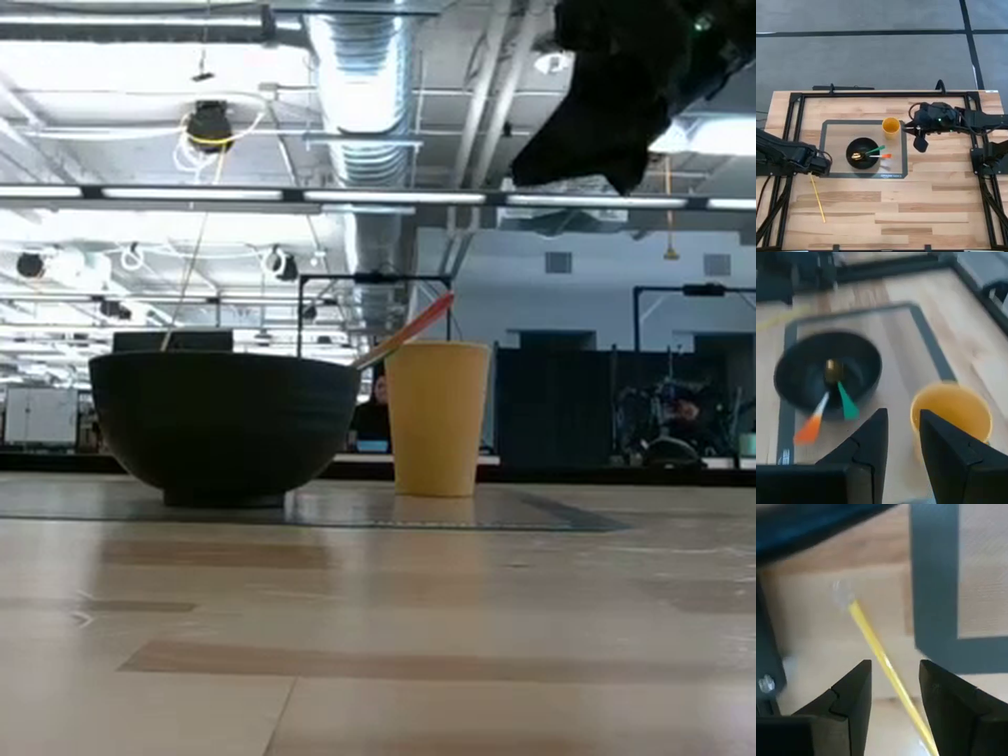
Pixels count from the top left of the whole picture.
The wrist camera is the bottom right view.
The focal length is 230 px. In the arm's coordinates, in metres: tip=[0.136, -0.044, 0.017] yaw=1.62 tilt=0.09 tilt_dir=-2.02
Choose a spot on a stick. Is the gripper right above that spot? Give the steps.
Stick: at (878, 650)
Where the gripper would land: (896, 641)
Offset right in the image ≈ -0.012 m
Offset up in the image ≈ -0.006 m
Image right, in the arm's axes = (cos(yaw), sin(yaw)) = (cos(1.62), sin(1.62)) = (-0.049, 0.999)
Image up, in the arm's axes = (-sin(yaw), cos(yaw)) = (-0.999, -0.049)
Move = offset right * image right + offset up * image up = -0.012 * (-0.049, 0.999) + (-0.006) * (-0.999, -0.049) = (0.007, -0.012) m
Goal = tip + move = (0.136, -0.044) + (0.007, -0.012) = (0.143, -0.056) m
Length of the move = sqrt(0.007^2 + (-0.012)^2) = 0.014 m
Lined up (within 0.02 m)? 0.014 < 0.02, so yes
